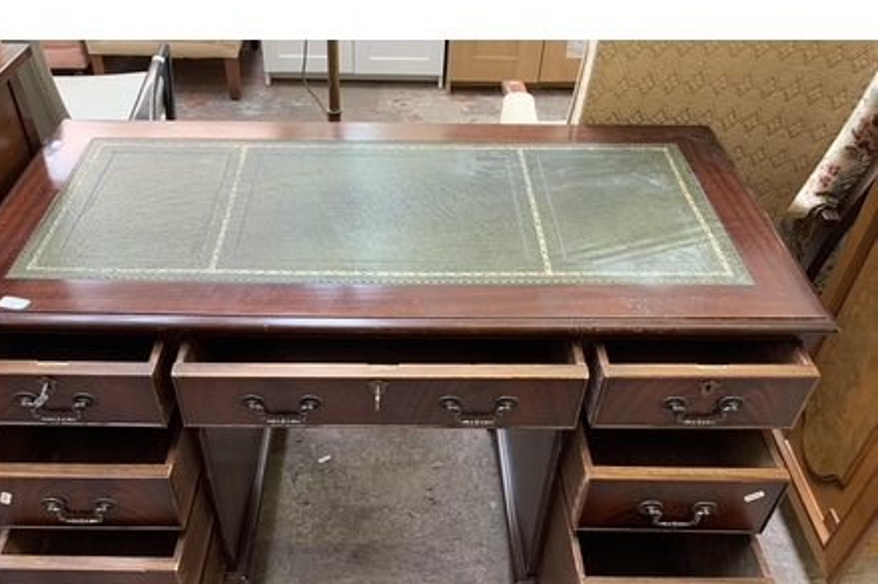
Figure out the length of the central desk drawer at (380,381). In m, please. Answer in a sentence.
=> I'd guess 0.57 m.
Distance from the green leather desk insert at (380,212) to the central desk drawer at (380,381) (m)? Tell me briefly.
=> About 0.32 m, straight-line.
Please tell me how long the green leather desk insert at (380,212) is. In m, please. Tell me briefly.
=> Best guess, 1.03 m.
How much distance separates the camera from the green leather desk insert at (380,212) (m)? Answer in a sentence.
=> Its depth is about 1.63 m.
